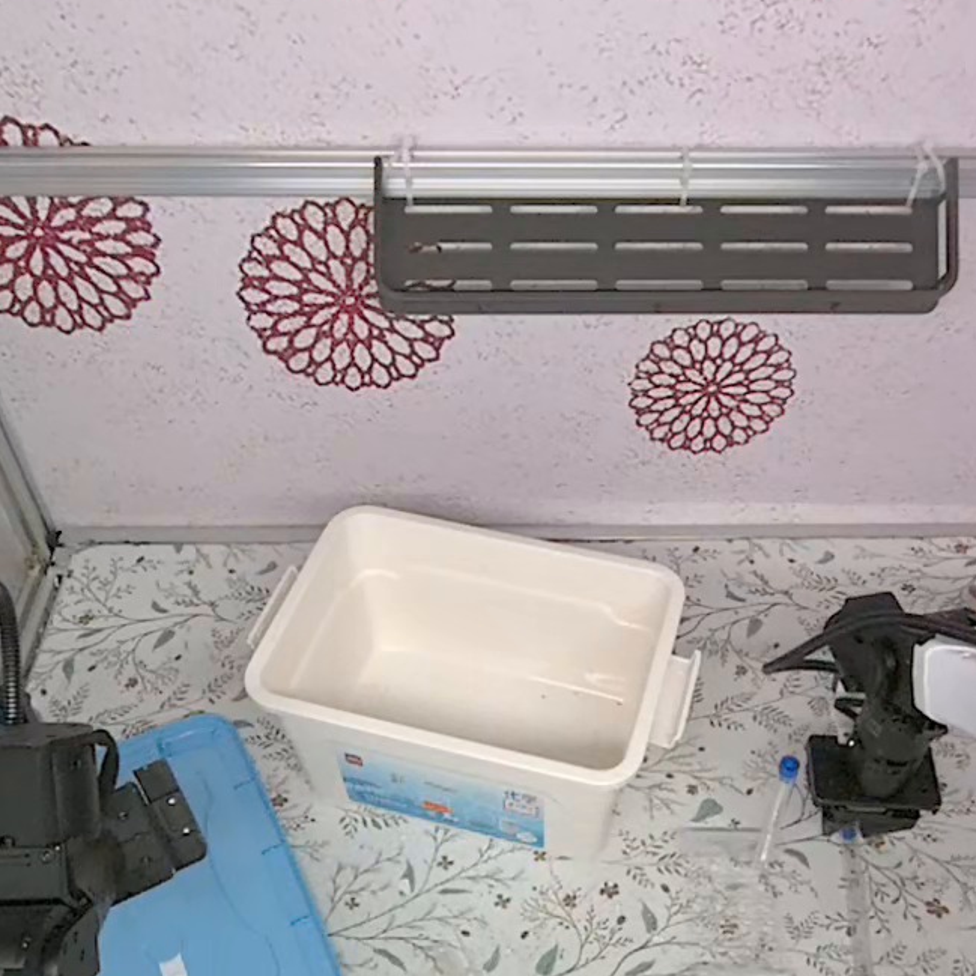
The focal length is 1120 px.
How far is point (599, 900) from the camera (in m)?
0.962
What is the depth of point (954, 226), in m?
0.924
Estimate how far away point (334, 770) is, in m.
0.955
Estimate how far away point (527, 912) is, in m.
0.955
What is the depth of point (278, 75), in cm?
90.1
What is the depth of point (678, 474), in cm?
124.2
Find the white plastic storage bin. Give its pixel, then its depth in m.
(415, 674), 1.116 m
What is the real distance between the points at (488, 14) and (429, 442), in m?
0.431
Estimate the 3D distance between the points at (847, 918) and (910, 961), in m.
0.060
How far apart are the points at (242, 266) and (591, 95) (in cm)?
35.2
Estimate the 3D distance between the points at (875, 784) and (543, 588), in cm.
32.3
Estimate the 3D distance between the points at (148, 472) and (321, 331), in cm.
26.6
